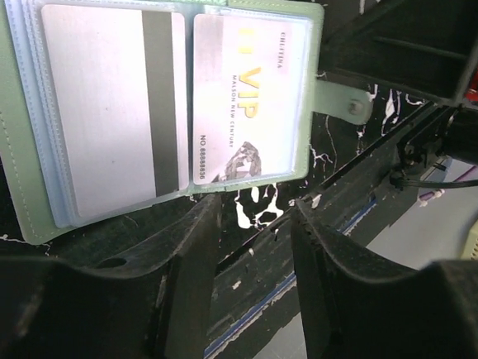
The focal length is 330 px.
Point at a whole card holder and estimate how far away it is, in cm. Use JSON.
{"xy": [55, 189], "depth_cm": 13.2}
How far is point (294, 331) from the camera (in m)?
0.331
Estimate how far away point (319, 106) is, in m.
0.224
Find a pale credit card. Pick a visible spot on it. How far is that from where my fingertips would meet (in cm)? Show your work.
Where the fingertips would meet: pixel (254, 204), depth ≈ 14.9 cm
Pale credit card: pixel (248, 69), depth ≈ 16.8 cm
Forward = object depth − fingertip depth = 16.8 − 14.9 = 1.9 cm
Right of the fingertips ≈ -0.3 cm
Down from the fingertips ≈ -6.7 cm
Straight-line distance = √(forward² + right² + down²) = √(1.9² + (-0.3)² + (-6.7)²) = 7.0 cm
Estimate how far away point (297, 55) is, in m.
0.180
